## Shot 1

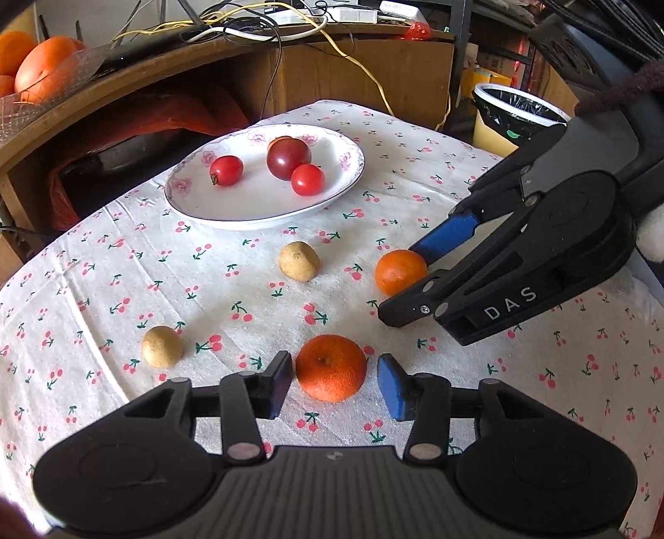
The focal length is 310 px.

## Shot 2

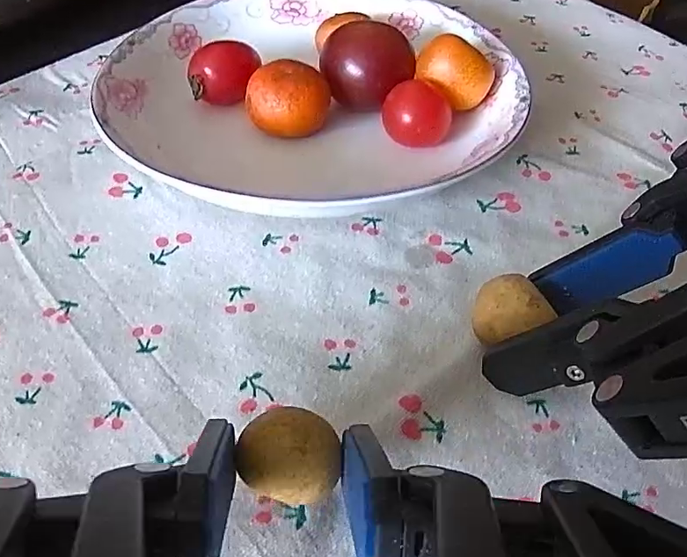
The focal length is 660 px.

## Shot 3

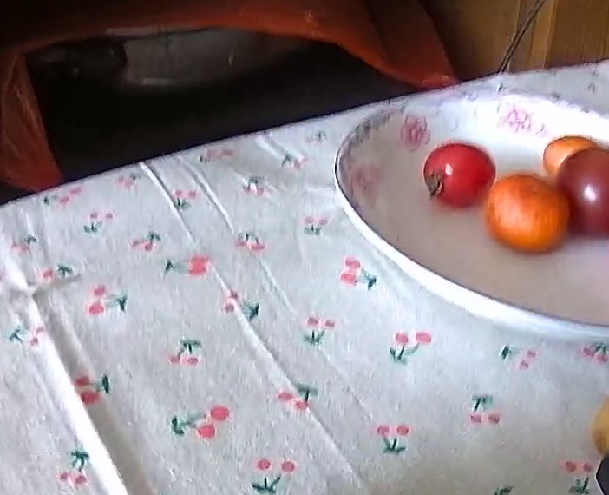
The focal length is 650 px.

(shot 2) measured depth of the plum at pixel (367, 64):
26.1 cm
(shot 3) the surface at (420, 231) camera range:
26.8 cm
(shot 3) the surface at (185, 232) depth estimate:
27.6 cm
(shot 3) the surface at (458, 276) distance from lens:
24.6 cm
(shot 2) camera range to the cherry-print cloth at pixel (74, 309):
20.9 cm
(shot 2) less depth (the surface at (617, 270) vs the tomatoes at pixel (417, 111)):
The surface at (617, 270)
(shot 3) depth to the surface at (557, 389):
21.2 cm
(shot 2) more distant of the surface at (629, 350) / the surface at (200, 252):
The surface at (200, 252)
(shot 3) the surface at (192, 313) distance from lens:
23.7 cm
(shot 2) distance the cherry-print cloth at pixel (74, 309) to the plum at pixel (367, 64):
15.1 cm
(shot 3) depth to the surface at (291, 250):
26.6 cm
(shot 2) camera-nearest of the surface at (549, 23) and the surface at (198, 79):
The surface at (198, 79)
